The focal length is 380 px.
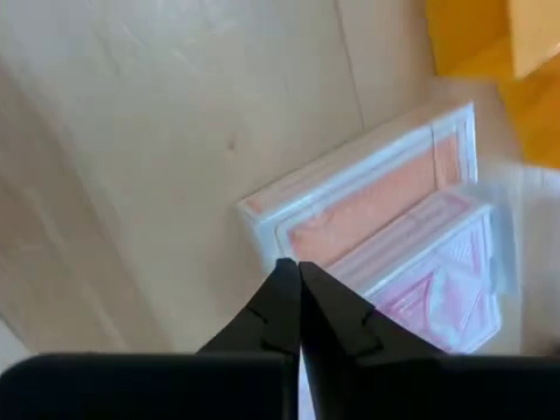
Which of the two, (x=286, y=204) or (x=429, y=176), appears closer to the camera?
(x=286, y=204)

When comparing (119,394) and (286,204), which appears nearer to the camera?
(119,394)

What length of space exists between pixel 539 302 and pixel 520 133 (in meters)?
0.133

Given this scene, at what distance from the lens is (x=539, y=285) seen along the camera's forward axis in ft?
0.802

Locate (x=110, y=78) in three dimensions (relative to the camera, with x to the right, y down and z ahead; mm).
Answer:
(-45, -35, 98)

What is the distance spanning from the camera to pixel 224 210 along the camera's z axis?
0.415 ft

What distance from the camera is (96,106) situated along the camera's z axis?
9.9 centimetres

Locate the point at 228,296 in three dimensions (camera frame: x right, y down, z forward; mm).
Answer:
(-19, 32, 139)

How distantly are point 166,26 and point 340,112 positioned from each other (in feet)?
0.208

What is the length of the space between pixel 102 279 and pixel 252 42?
0.085 m

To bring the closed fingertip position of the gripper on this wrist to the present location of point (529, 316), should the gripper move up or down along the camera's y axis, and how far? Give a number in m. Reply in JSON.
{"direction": "down", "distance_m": 0.051}

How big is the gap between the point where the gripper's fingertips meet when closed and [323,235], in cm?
3.8

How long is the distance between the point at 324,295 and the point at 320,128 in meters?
0.069

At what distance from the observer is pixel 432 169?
16.2cm

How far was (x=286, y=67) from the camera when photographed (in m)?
0.120

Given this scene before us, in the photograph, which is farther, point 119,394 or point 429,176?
point 429,176

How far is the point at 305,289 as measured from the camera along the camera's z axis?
0.087 meters

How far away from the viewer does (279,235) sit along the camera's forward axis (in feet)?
0.438

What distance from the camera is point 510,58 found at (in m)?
0.123

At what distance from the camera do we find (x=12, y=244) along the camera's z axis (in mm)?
100

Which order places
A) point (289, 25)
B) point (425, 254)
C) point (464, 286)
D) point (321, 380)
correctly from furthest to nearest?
point (464, 286) → point (425, 254) → point (289, 25) → point (321, 380)

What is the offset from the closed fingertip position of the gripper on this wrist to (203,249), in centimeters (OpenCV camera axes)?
(-3.2, -0.6, 1.8)

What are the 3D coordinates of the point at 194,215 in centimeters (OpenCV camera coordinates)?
(-2.8, 0.2, 12.2)

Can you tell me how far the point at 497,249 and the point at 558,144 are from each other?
0.063 meters

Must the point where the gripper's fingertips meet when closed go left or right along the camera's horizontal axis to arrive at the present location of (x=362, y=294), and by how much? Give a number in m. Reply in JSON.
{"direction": "right", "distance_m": 0.026}

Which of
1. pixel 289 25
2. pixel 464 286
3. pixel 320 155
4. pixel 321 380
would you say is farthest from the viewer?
pixel 464 286

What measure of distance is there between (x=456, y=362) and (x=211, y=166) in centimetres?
9.6
